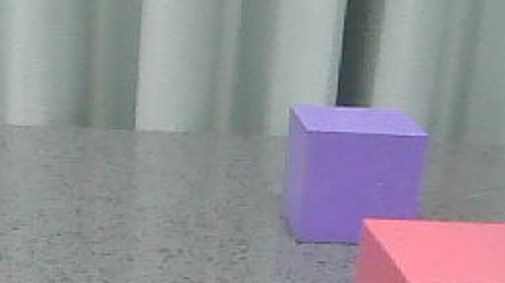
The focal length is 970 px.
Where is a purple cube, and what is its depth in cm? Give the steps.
Pixel: (356, 158)
Edge pixels: (352, 243), (358, 109)
Size in the image = √((358 − 352)² + (243 − 109)²) = 134 px
Real size ≈ 7.0 cm
Depth = focal length × real size ÷ size in the image = 970 × 7.0 ÷ 134 = 50.7 cm
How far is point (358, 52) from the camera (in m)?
0.698
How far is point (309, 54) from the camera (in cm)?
67.6
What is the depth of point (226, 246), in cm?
48.1
